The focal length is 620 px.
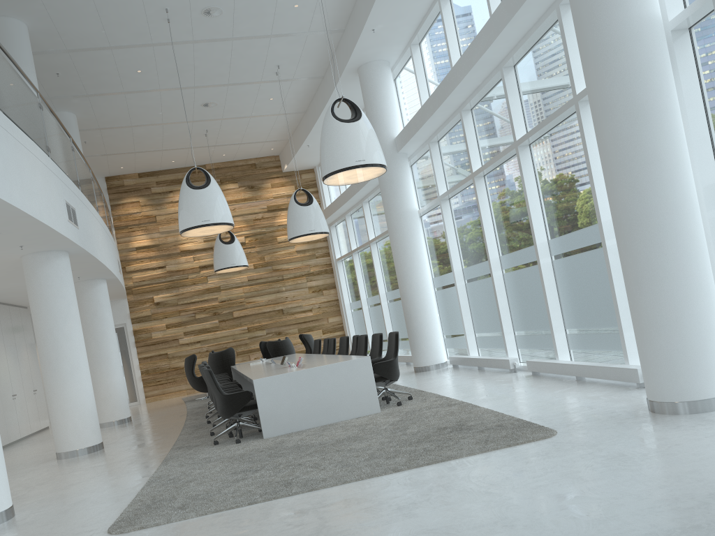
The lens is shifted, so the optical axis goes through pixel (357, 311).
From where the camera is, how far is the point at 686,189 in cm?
489

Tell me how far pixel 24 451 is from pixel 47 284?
379 centimetres

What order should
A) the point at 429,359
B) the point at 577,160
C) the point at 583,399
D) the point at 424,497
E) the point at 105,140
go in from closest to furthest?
the point at 424,497, the point at 583,399, the point at 577,160, the point at 429,359, the point at 105,140

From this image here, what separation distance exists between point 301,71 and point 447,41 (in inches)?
171

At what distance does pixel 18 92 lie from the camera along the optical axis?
7711 mm

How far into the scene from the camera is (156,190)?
1831 centimetres

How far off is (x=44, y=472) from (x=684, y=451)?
7.65m

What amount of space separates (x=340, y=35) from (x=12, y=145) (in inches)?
278

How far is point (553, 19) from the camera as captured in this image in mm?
7148

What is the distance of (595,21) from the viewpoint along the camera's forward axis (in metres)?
5.02

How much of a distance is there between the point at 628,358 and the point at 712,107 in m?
2.73

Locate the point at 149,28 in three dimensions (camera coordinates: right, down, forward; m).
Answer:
(-3.50, -4.76, 10.42)

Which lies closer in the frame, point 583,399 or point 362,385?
point 583,399

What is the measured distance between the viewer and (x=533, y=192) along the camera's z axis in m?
8.35

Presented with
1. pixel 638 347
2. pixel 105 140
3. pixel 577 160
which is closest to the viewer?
pixel 638 347

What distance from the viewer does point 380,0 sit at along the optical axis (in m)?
9.84

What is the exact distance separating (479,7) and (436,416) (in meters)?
6.10

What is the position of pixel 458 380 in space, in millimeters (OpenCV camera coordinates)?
(1577, 1092, 9679)

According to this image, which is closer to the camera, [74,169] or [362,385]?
[362,385]

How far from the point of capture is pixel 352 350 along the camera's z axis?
10.9 metres

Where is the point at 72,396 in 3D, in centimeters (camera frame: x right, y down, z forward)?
(-425, 127, 922)

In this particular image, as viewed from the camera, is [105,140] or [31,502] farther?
[105,140]

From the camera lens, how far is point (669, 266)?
4.87 metres
